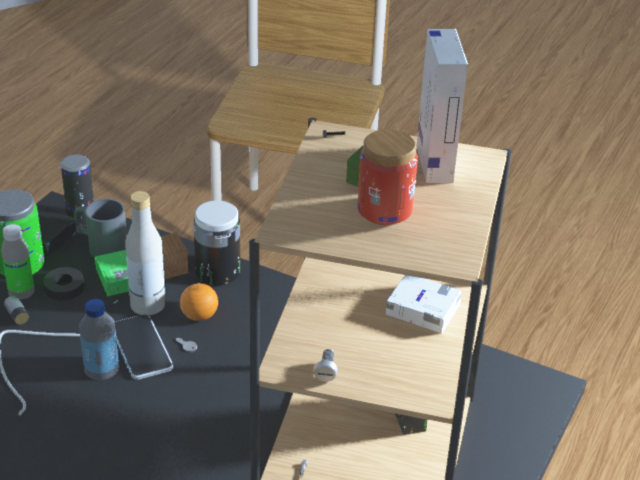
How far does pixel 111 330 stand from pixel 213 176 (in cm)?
158.0

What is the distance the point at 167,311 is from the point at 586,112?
2663mm

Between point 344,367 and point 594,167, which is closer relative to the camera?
point 344,367

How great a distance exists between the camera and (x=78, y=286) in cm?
213.0

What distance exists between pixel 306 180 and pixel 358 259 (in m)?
0.176

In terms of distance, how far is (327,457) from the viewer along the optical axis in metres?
1.846

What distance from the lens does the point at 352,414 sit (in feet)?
6.295

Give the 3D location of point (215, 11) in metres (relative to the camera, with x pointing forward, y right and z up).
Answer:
(4.933, -0.423, 0.925)

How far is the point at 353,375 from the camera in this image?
165.2cm

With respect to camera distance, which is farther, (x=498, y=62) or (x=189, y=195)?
(x=498, y=62)

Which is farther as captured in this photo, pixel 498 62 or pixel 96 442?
pixel 498 62

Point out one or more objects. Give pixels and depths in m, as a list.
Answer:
- can (77, 184): 2.231 m
- bottle (98, 342): 1.926 m

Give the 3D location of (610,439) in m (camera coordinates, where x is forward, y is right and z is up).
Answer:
(3.136, 0.748, -0.513)

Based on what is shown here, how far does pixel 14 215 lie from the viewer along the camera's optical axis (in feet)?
6.848

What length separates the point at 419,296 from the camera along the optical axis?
1.745 meters

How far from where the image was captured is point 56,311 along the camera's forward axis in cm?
210.5

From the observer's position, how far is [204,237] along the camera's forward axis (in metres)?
2.105

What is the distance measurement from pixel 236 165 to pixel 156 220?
39.2cm
